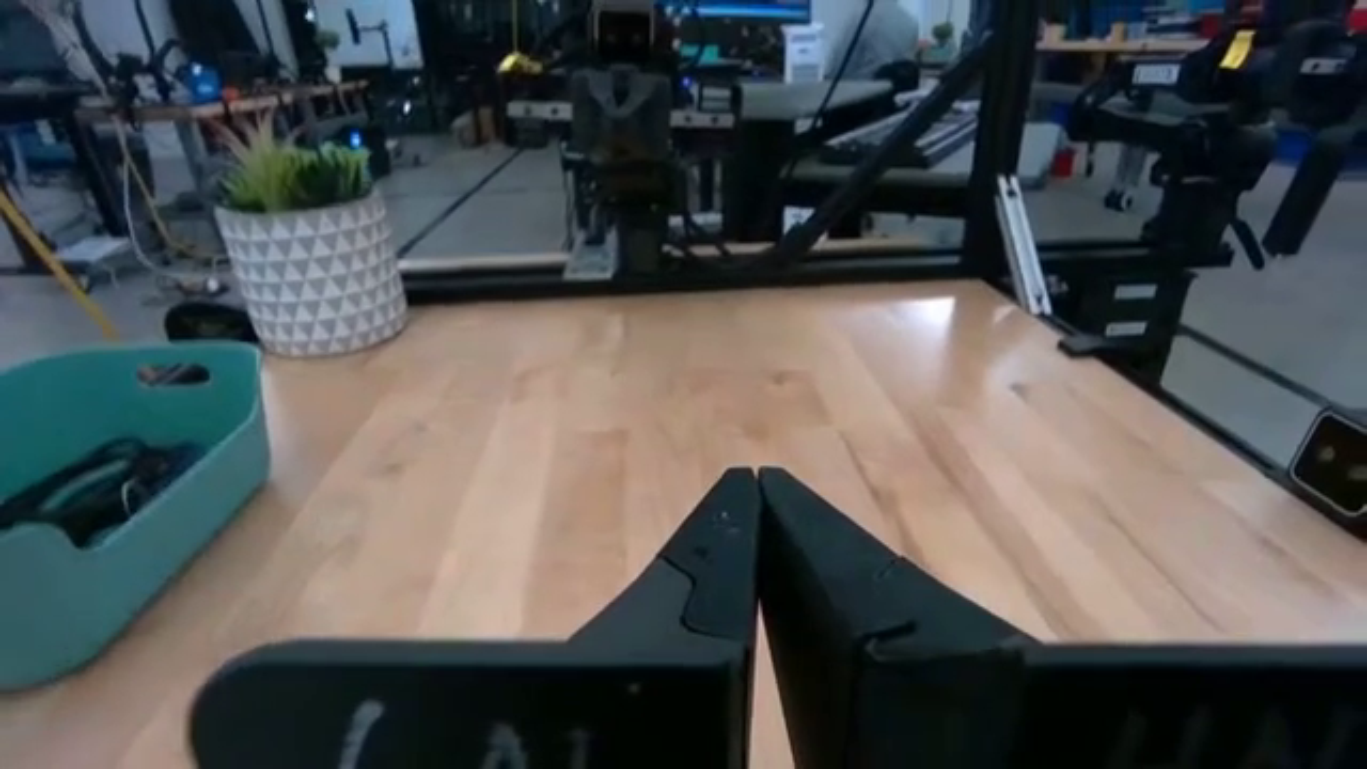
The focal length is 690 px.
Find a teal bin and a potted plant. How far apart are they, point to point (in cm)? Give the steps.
Teal bin: at (77, 402), depth ≈ 40.9 cm
Potted plant: at (302, 214), depth ≈ 54.5 cm
Offset across the image ≈ 15.8 cm
Depth offset = 54.5 - 40.9 = 13.6 cm
Distance = √(offset across the image² + depth offset²) = √(15.8² + 13.6²) = 20.8 cm
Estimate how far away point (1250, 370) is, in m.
2.341
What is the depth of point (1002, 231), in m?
0.696
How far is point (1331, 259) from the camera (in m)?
3.523
